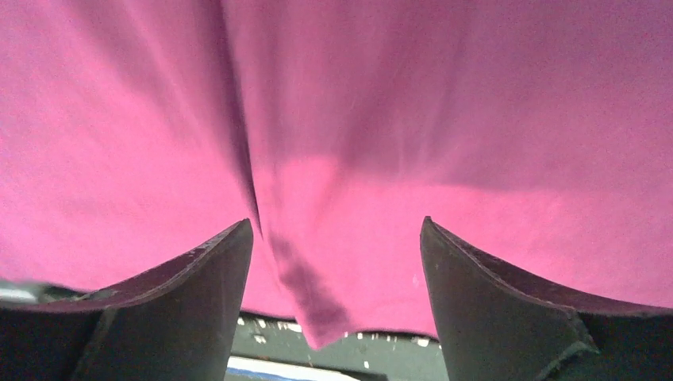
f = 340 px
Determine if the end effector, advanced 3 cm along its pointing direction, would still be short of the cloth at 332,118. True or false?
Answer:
True
